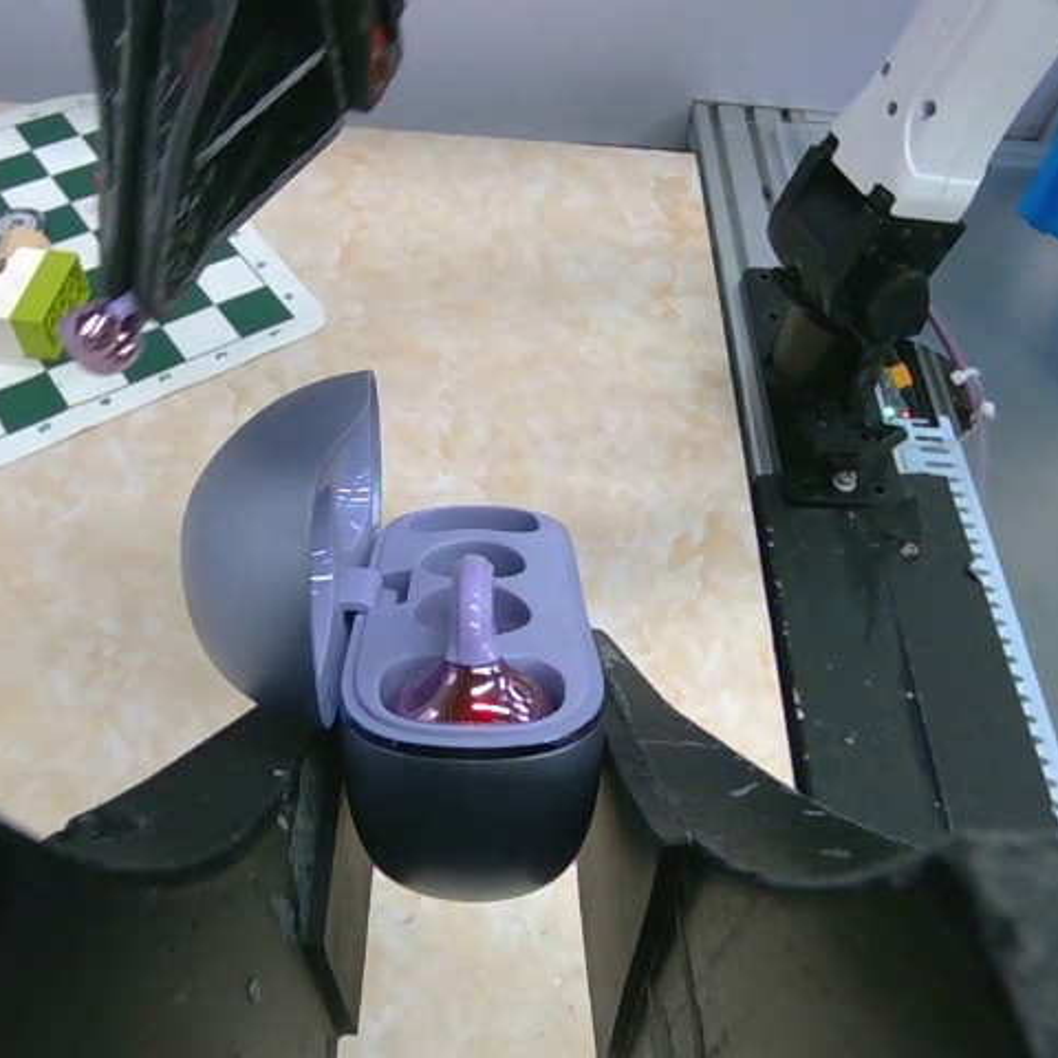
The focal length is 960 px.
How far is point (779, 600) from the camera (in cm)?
50.8
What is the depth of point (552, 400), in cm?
58.4
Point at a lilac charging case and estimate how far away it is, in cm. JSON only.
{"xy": [316, 589], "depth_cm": 9.6}
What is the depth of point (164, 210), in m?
0.21
